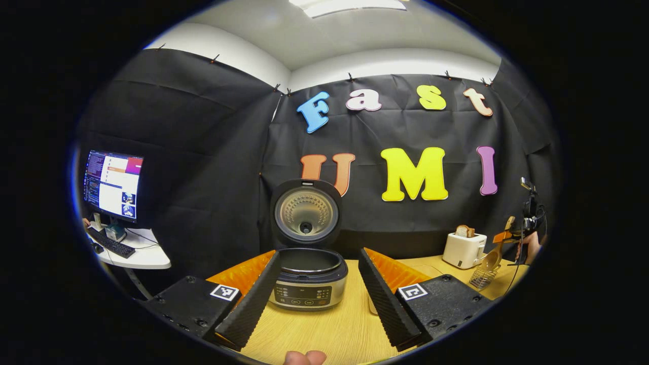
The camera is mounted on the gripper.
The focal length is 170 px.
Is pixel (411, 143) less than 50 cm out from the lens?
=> Nope
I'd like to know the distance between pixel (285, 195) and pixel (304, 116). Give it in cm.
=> 83.6 cm
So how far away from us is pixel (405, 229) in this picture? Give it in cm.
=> 64.9 cm
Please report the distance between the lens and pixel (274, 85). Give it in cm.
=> 114.2 cm
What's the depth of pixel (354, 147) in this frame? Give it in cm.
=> 84.1 cm
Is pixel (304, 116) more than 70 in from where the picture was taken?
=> Nope
